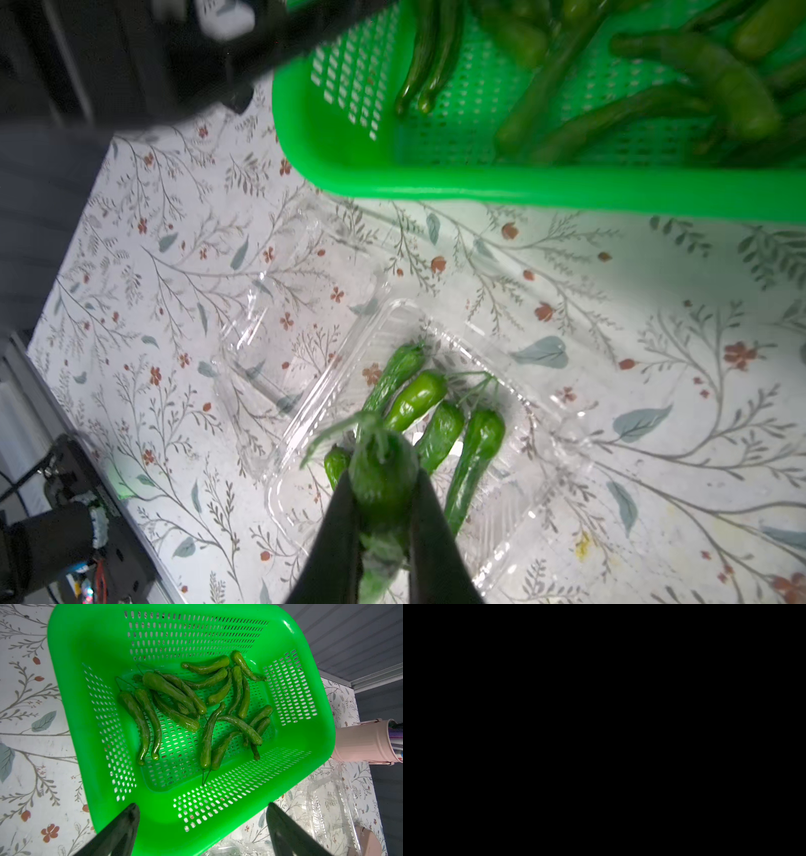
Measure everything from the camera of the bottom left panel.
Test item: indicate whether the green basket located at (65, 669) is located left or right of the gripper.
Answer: Left
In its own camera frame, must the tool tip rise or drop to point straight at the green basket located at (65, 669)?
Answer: Up
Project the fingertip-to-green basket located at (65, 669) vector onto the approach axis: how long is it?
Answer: 6.2 cm
